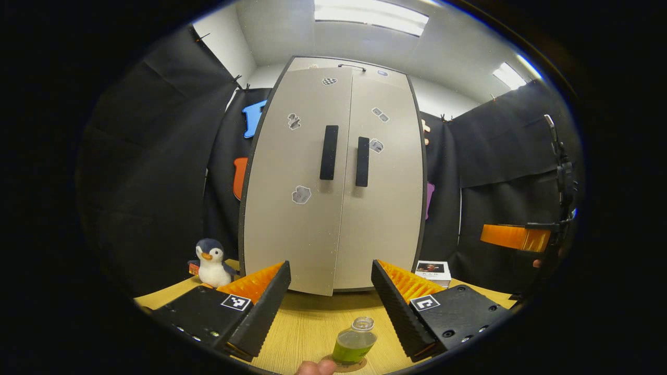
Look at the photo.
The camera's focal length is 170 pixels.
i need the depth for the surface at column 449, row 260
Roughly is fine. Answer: roughly 1.03 m
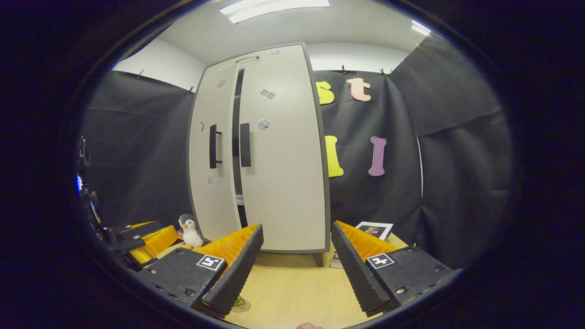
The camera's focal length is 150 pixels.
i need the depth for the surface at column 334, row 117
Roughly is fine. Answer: roughly 0.94 m
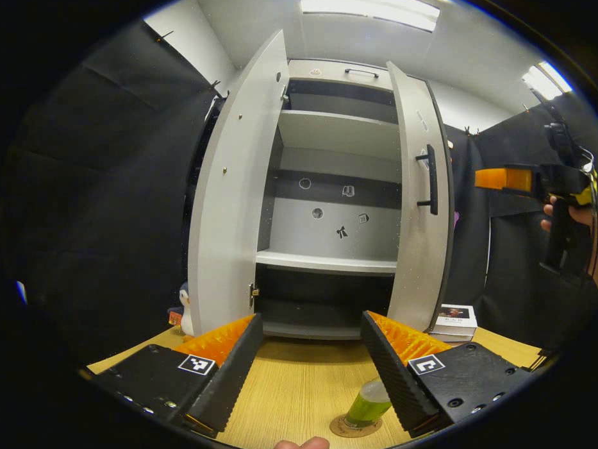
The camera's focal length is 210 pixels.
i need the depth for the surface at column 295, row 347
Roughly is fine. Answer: roughly 0.52 m
